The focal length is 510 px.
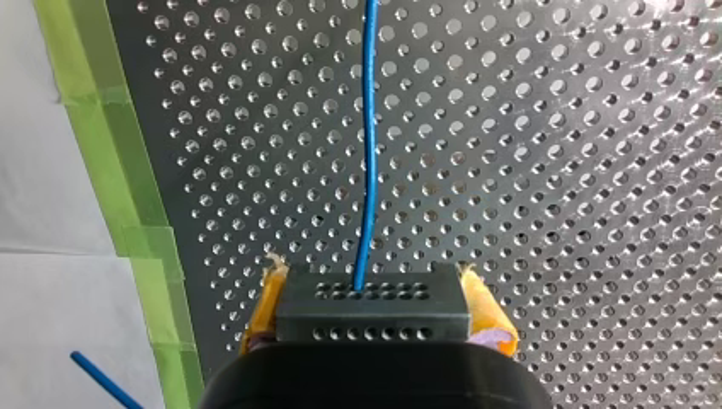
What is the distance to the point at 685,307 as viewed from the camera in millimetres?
357

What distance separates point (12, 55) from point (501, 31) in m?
0.320

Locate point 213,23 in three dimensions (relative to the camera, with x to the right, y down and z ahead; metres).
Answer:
(-0.093, -0.121, 0.319)

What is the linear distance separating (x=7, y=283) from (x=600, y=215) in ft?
1.528

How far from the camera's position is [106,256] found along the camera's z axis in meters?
0.403

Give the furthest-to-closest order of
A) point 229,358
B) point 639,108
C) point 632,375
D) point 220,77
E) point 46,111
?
point 229,358 → point 632,375 → point 46,111 → point 220,77 → point 639,108

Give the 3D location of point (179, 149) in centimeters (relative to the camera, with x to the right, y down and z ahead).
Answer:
(-12.8, -4.8, 35.7)

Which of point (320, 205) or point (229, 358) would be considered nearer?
point (320, 205)

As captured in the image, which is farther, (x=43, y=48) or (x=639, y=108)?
(x=43, y=48)

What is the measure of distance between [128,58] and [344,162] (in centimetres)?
15.5

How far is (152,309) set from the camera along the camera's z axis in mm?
418

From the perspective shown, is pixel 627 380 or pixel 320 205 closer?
pixel 320 205

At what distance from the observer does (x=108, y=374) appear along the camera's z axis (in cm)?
46.0

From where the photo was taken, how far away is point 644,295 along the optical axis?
358 mm

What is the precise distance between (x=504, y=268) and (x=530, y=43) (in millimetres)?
151

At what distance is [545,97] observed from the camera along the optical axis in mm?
312

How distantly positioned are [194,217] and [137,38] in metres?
0.126

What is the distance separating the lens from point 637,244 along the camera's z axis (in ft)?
1.125

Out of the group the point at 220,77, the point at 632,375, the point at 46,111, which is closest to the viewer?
the point at 220,77

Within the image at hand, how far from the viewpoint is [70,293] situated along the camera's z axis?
1.395 ft

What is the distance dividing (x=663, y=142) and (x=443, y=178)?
0.134 metres

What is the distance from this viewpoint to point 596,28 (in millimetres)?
293

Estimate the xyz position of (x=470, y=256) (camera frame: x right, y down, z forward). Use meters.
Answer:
(0.076, 0.027, 0.363)
